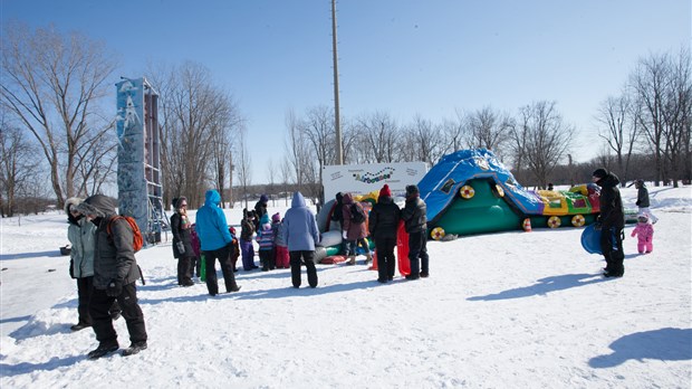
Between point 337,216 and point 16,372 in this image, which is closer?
point 16,372

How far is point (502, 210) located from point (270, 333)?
8.88 meters

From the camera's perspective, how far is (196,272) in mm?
7625

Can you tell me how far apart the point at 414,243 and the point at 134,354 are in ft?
13.6

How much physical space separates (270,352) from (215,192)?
319 cm

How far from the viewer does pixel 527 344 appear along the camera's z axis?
140 inches

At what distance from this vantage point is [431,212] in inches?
411

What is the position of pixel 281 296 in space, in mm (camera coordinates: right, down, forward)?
(-981, 1561, 5723)

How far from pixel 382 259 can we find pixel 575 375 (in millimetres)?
3444

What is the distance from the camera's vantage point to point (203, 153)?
1265 inches

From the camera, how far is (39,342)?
176 inches

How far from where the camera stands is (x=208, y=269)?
5.97 metres

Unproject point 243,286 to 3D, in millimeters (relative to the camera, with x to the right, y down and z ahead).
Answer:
(-1783, 1608, 6535)

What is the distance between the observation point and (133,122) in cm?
1315

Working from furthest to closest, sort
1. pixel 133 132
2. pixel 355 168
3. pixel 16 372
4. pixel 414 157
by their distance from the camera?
1. pixel 414 157
2. pixel 355 168
3. pixel 133 132
4. pixel 16 372

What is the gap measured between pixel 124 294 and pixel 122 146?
11.2m

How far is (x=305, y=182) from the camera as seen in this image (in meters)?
39.5

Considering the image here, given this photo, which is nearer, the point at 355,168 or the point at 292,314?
the point at 292,314

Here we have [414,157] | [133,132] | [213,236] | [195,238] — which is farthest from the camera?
[414,157]

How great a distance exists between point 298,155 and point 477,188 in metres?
29.7

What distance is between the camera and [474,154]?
451 inches

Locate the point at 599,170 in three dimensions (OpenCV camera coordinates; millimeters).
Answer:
(4030, -381, 5941)

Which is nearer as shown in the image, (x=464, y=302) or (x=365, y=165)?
(x=464, y=302)
